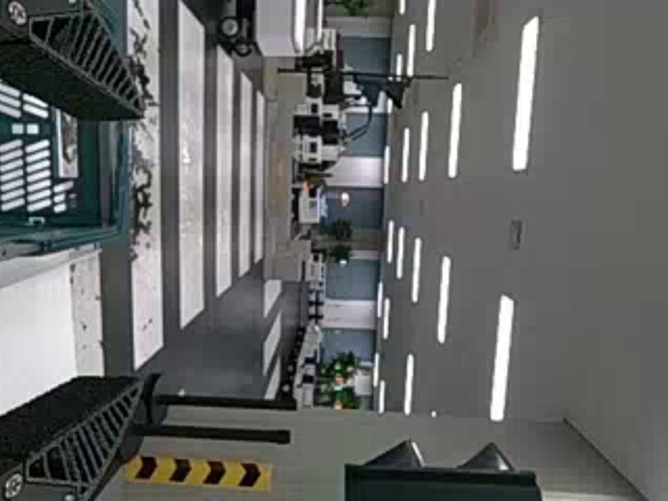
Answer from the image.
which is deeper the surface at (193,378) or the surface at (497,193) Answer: surface at (497,193)
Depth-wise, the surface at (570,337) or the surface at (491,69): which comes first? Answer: surface at (570,337)
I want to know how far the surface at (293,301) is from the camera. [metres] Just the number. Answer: 11.00
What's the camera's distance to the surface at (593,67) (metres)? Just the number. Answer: 2.96
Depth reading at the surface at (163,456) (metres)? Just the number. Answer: 2.46
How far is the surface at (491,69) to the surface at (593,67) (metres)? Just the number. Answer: 2.08
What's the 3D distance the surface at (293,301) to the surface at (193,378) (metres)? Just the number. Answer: 7.49
